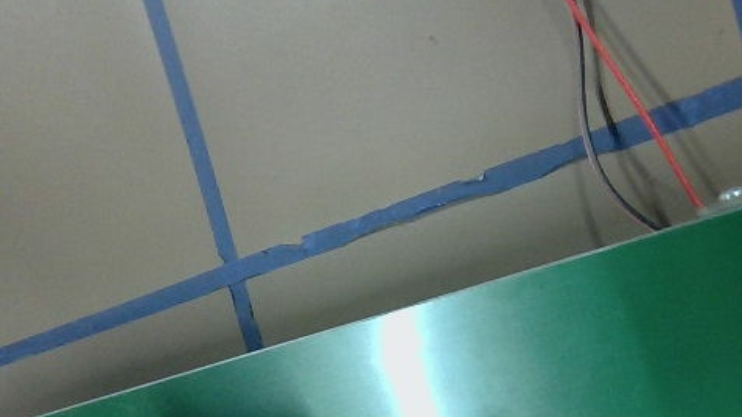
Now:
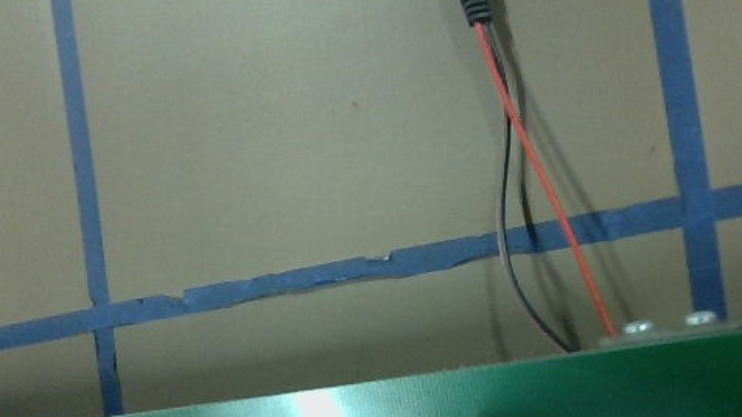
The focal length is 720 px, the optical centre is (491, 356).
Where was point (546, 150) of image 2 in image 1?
[618, 50]
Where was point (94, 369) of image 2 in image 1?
[234, 321]
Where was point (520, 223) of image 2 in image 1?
[601, 124]
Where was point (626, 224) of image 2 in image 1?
[703, 109]
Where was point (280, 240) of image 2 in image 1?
[381, 177]
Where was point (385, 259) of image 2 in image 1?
[479, 179]
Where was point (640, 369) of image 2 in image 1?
[739, 231]
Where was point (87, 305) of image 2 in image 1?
[219, 263]
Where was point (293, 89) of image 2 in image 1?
[372, 33]
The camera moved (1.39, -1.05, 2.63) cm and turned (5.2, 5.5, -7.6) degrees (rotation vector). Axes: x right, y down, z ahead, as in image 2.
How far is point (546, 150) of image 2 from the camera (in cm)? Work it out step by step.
In image 1: (618, 50)
Lens distortion: small
With the camera's turn undone = (618, 50) rotated by (-5.2, -5.5, 7.6) degrees = (578, 142)
Shift in x = 578 − 546 = 32 px
Pixels from centre = 578 − 491 = 87 px
Depth = (focal length × move right − pixels from centre × move ahead) ÷ shift = (720 × 1.39 − 87 × 2.63) ÷ 32 = (1000.8 − 228.81) ÷ 32 = 771.99 ÷ 32 = 24.1 cm
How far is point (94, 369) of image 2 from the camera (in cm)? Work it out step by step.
In image 1: (234, 321)
Lens distortion: small
With the camera's turn undone = (234, 321) rotated by (-5.2, -5.5, 7.6) degrees = (157, 346)
Shift in x = 157 − 94 = 63 px
Pixels from centre = 157 − 491 = -334 px
Depth = (focal length × move right − pixels from centre × move ahead) ÷ shift = (720 × 1.39 − (-334) × 2.63) ÷ 63 = (1000.8 − (-878.42)) ÷ 63 = 1879.22 ÷ 63 = 29.8 cm
